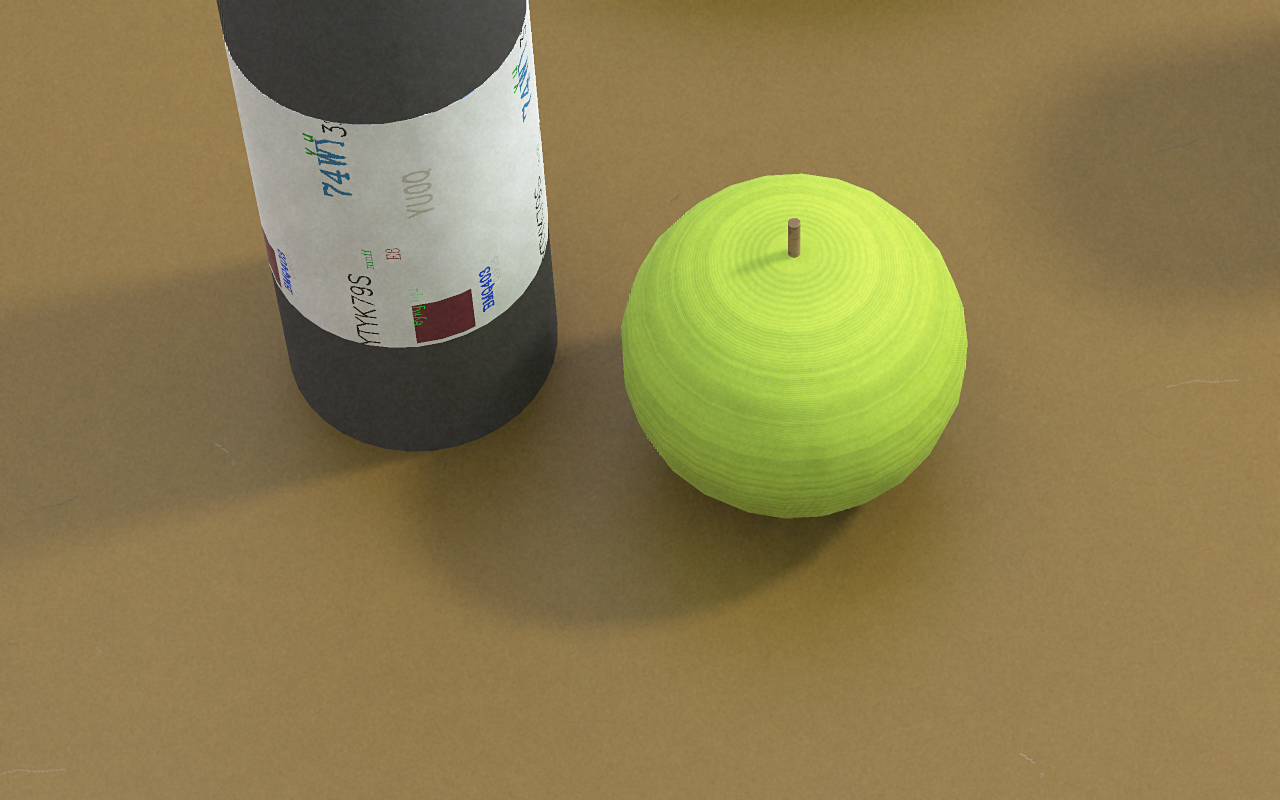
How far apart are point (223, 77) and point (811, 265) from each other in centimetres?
18.3

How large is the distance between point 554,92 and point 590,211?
0.036 meters

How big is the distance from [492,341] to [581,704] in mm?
79

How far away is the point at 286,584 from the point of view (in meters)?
0.765

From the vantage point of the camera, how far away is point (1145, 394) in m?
0.785

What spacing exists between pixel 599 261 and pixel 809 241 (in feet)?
0.303

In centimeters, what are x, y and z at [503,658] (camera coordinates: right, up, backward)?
(-2.9, -5.4, -75.4)

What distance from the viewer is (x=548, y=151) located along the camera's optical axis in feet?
2.714

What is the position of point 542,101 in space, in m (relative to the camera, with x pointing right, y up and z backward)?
(-0.023, 0.069, -0.836)

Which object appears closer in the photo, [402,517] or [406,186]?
[406,186]

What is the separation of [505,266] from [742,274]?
0.051 m

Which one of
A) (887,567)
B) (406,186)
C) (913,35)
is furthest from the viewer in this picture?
(913,35)

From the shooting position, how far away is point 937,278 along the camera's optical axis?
0.738 m

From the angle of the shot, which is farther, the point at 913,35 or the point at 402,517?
the point at 913,35

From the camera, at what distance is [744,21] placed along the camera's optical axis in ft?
2.778

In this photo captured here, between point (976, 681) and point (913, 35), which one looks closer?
point (976, 681)

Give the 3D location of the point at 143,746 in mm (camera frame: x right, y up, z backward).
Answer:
(-103, -72, -745)

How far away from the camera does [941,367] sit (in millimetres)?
734

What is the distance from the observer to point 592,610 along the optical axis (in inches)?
29.89

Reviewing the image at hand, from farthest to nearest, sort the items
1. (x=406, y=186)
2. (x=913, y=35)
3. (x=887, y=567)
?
(x=913, y=35) → (x=887, y=567) → (x=406, y=186)

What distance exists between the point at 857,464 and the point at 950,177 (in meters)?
0.112

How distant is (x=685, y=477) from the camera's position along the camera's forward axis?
750 millimetres

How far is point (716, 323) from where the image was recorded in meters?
0.724
